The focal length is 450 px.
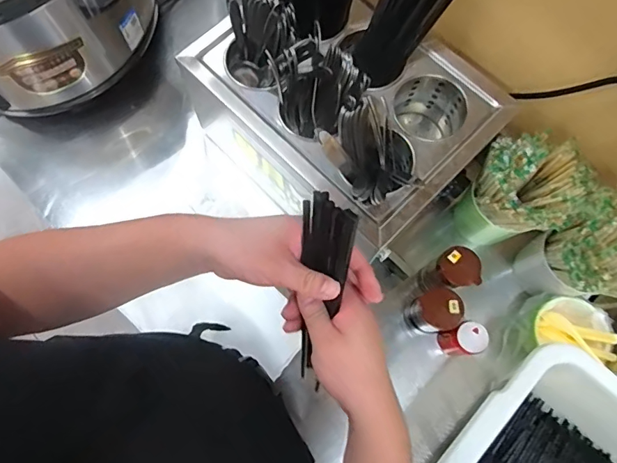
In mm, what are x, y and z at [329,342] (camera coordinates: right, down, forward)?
(18, 98, 404)

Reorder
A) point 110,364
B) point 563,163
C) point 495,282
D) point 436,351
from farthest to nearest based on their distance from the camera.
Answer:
point 495,282
point 436,351
point 563,163
point 110,364

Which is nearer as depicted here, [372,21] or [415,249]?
[372,21]

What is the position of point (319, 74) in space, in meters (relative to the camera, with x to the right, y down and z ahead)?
(0.014, -0.216, 0.625)

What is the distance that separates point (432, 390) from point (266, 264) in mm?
563

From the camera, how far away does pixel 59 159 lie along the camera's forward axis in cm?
98.4

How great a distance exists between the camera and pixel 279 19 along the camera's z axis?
24.09 inches

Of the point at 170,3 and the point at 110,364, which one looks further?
the point at 170,3

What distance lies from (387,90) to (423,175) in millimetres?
134

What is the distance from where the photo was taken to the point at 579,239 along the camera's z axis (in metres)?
0.601

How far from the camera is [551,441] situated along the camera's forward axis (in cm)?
68.9

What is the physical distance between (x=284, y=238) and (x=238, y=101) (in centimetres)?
31.1

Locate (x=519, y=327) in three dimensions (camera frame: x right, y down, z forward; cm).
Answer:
(33.3, 15.3, 74.9)

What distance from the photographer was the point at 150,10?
0.813 meters

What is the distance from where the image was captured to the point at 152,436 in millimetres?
320

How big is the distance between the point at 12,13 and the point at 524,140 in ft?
2.348

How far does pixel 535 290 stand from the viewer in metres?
0.745

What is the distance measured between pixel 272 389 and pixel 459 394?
0.412 m

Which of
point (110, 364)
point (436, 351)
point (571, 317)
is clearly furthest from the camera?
point (436, 351)

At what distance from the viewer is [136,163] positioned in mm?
1014

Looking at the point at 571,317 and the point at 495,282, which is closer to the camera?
the point at 571,317

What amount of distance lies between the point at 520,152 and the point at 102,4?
0.630m

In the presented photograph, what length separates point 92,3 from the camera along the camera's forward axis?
0.641m
